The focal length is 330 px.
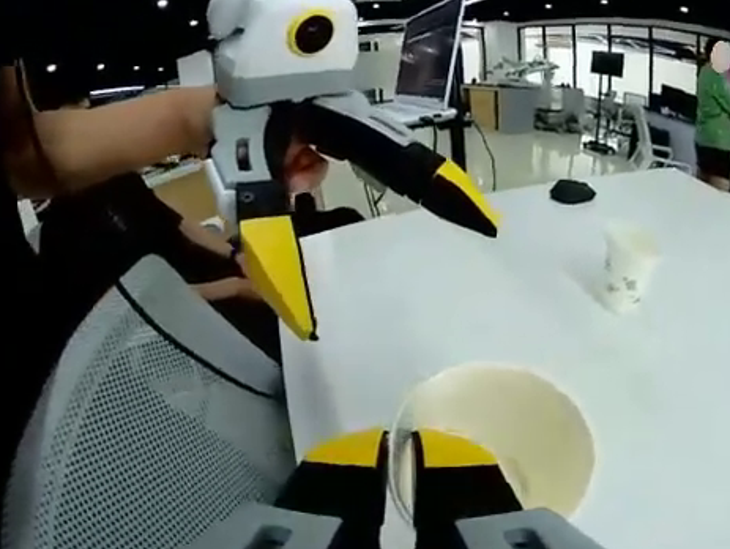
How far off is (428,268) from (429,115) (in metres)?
0.298

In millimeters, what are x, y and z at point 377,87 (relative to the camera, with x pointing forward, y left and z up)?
(5133, -153, 3253)

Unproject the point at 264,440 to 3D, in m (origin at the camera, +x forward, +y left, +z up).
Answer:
(0.239, 0.085, -0.135)

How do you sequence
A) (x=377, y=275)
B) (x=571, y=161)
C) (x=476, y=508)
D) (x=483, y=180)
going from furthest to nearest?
(x=571, y=161) → (x=483, y=180) → (x=377, y=275) → (x=476, y=508)

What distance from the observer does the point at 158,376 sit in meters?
0.191

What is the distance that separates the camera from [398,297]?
382mm

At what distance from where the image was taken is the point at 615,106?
11.006 ft

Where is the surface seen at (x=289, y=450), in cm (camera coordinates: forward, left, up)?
(25.4, 6.8, -15.1)

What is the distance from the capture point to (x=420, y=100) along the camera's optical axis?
2.028 ft

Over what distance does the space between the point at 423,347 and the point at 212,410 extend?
7.82 inches

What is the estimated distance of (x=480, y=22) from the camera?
4.416 metres

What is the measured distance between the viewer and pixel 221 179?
133 millimetres

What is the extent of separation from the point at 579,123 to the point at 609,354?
210.51 inches

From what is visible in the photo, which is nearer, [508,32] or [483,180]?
[483,180]

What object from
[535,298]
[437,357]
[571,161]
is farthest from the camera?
[571,161]

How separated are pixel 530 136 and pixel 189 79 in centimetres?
598.7

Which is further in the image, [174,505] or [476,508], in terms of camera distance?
[174,505]

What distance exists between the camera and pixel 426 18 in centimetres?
57.0

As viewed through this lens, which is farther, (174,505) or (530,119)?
(530,119)

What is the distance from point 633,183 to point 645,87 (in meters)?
5.064

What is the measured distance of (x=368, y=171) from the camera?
202 mm

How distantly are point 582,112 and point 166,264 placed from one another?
5618 mm

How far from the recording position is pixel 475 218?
0.581 feet
